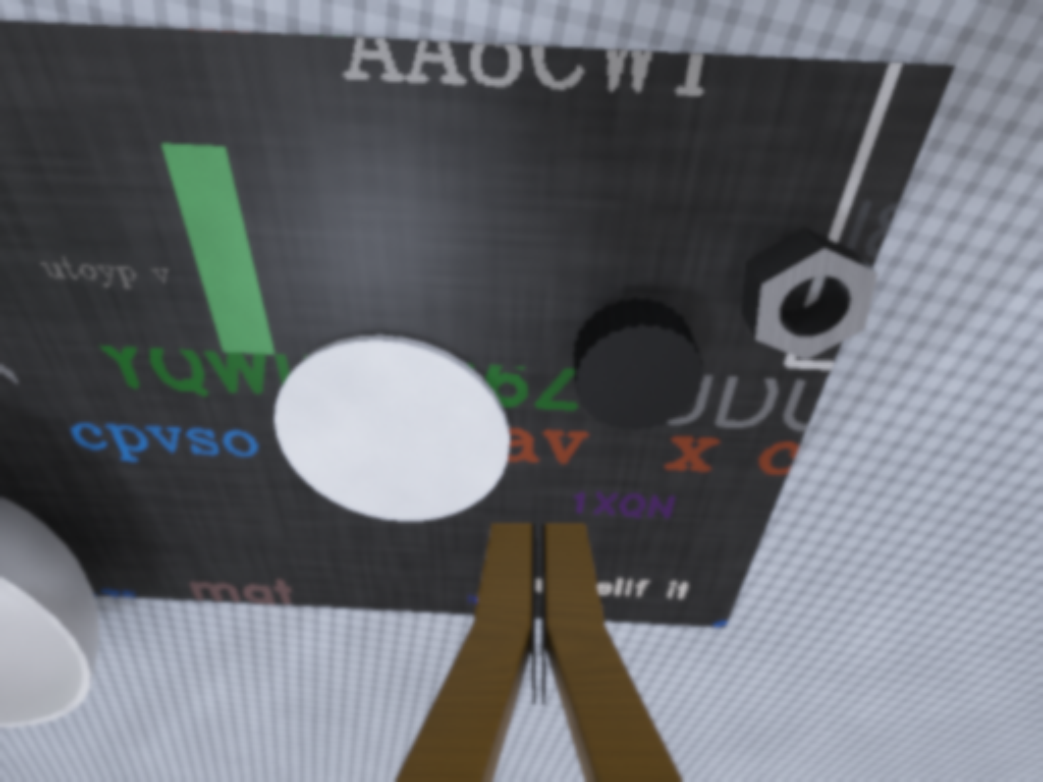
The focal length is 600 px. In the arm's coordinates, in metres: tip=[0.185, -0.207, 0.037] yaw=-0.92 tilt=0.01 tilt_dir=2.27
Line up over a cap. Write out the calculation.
Cap: pixel (636, 365)
Going straight down, the gripper lands at: (540, 338)
Offset right in the image: about 0.030 m
Offset up in the image: about 0.002 m
Image right, in the arm's axes = (cos(yaw), sin(yaw)) = (cos(-0.92), sin(-0.92)) = (0.606, -0.796)
Image up, in the arm's axes = (-sin(yaw), cos(yaw)) = (0.796, 0.606)
Move = offset right * image right + offset up * image up = 0.030 * (0.606, -0.796) + 0.002 * (0.796, 0.606) = (0.020, -0.023) m
New position = tip + move = (0.185, -0.207) + (0.020, -0.023) = (0.205, -0.230) m
Distance to move = sqrt(0.020^2 + (-0.023)^2) = 0.030 m
Lined up already (within 0.02 m)? 0.030 >= 0.02, so no
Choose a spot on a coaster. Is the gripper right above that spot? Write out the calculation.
Coaster: pixel (392, 428)
Going straight down, the gripper lands at: (540, 338)
Offset right in the image: about -0.056 m
Offset up in the image: about -0.037 m
Image right, in the arm's axes = (cos(yaw), sin(yaw)) = (cos(-0.92), sin(-0.92)) = (0.606, -0.796)
Image up, in the arm's axes = (-sin(yaw), cos(yaw)) = (0.796, 0.606)
Move = offset right * image right + offset up * image up = -0.056 * (0.606, -0.796) + (-0.037) * (0.796, 0.606) = (-0.063, 0.022) m
New position = tip + move = (0.185, -0.207) + (-0.063, 0.022) = (0.122, -0.185) m
Distance to move = sqrt((-0.063)^2 + 0.022^2) = 0.067 m
Lined up (within 0.02 m)? 0.067 >= 0.02, so no
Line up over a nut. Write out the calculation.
Nut: pixel (824, 312)
Going straight down, the gripper lands at: (540, 338)
Offset right in the image: about 0.089 m
Offset up in the image: about 0.015 m
Image right, in the arm's axes = (cos(yaw), sin(yaw)) = (cos(-0.92), sin(-0.92)) = (0.606, -0.796)
Image up, in the arm's axes = (-sin(yaw), cos(yaw)) = (0.796, 0.606)
Move = offset right * image right + offset up * image up = 0.089 * (0.606, -0.796) + 0.015 * (0.796, 0.606) = (0.066, -0.062) m
New position = tip + move = (0.185, -0.207) + (0.066, -0.062) = (0.251, -0.269) m
Distance to move = sqrt(0.066^2 + (-0.062)^2) = 0.091 m
Lined up already (within 0.02 m)? 0.091 >= 0.02, so no
